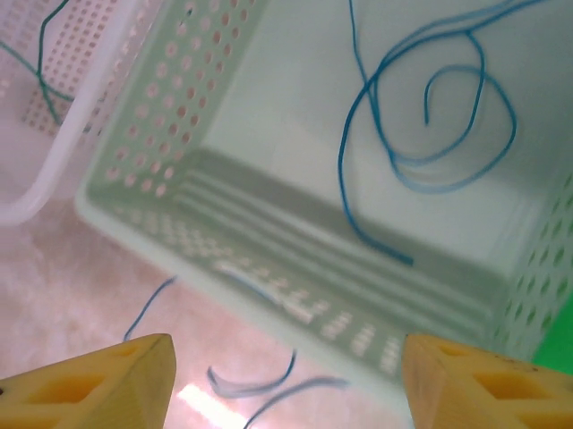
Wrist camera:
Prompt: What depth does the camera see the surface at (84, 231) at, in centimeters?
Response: 31 centimeters

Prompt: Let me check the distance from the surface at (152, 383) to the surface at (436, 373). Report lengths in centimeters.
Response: 6 centimeters

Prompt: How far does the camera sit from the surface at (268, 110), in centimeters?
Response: 27 centimeters

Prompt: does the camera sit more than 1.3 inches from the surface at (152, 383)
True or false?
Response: True

